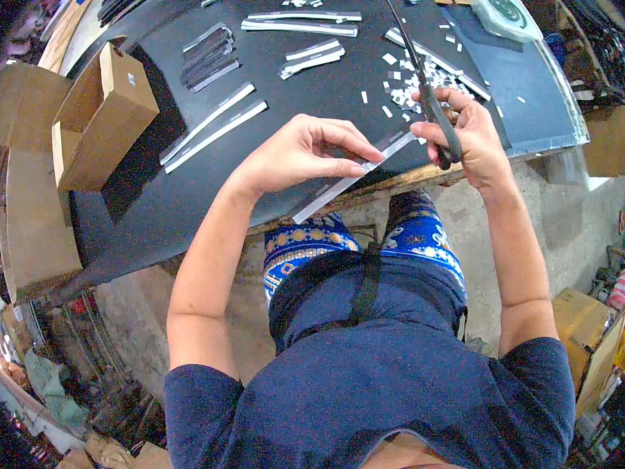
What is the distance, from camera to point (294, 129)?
206mm

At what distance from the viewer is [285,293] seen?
0.404 meters

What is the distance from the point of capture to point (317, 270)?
403mm

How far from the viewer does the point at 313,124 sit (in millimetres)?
208

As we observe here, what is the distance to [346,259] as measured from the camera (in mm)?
403

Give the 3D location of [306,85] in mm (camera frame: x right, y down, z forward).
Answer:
(-11, -222, 308)

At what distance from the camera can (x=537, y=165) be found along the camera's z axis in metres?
0.906

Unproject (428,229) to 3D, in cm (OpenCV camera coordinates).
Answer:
(23.0, -1.0, 43.8)

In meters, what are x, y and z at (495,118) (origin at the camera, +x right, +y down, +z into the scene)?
(0.298, -0.192, 0.272)

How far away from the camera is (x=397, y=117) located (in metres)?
0.301

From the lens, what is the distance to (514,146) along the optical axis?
0.900ft

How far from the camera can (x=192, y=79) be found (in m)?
0.321
